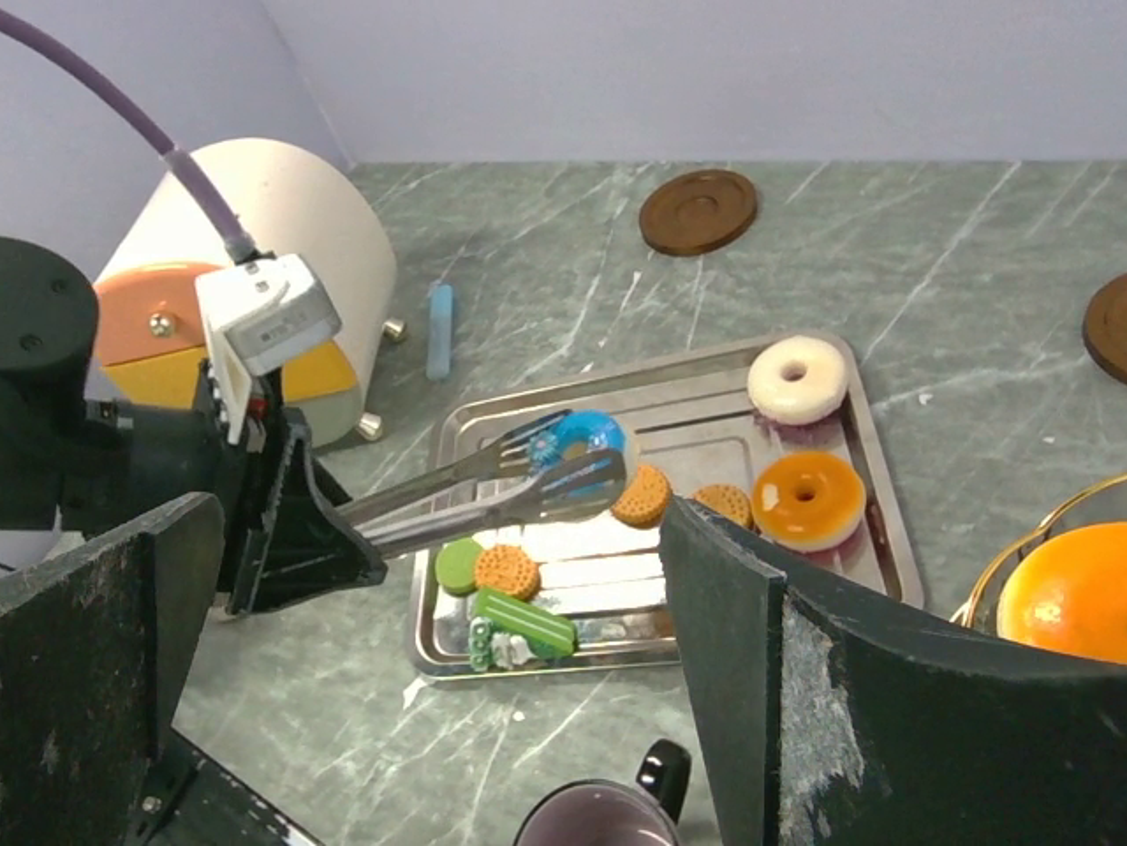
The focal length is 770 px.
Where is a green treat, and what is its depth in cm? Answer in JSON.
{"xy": [550, 633], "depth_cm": 52.2}
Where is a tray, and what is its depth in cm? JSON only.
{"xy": [675, 397], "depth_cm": 62.4}
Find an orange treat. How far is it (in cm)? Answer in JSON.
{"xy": [809, 501], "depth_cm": 50.3}
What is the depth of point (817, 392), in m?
0.535
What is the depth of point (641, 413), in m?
0.628
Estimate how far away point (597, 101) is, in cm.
80.3
